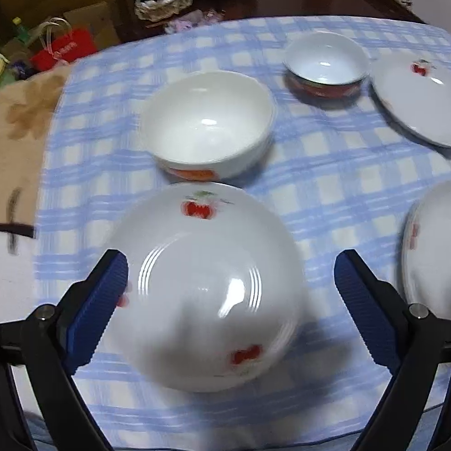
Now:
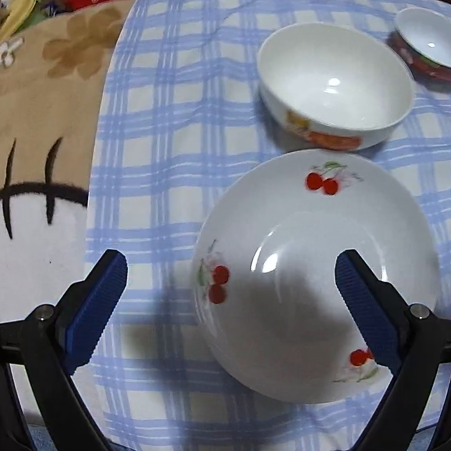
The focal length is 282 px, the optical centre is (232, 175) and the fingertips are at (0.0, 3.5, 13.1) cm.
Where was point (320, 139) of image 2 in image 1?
[185, 174]
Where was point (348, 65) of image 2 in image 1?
[223, 105]
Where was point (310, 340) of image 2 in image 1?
[192, 341]
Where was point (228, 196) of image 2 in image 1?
[121, 226]
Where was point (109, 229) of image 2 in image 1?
[50, 255]
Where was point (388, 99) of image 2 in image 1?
[257, 128]
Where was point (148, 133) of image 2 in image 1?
[75, 181]
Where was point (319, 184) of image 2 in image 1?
[194, 210]
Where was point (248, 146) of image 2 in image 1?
[145, 185]
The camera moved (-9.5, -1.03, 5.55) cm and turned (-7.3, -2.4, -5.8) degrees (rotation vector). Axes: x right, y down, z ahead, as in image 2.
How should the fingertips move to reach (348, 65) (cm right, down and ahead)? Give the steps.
Same point in image 1: (223, 105)
Lens distortion: too large to triangulate
Depth ~ 24.6 cm
Right of the camera ~ 11.5 cm
Down from the camera ~ -10.9 cm
From the fingertips = (right, down, depth) - fingertips = (11.5, -10.9, 24.6) - (0.0, 3.5, 13.1) = (11.5, -14.4, 11.5) cm
Between the fingers? no
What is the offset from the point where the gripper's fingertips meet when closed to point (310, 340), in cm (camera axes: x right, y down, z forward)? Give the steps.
Same point in image 1: (192, 341)
Lens distortion: too large to triangulate
Depth ~ 17.9 cm
Right of the camera ~ 5.8 cm
Down from the camera ~ 12.3 cm
From the fingertips = (right, down, depth) - fingertips = (5.8, 12.3, 17.9) - (0.0, 3.5, 13.1) = (5.8, 8.8, 4.8) cm
Between the fingers? no
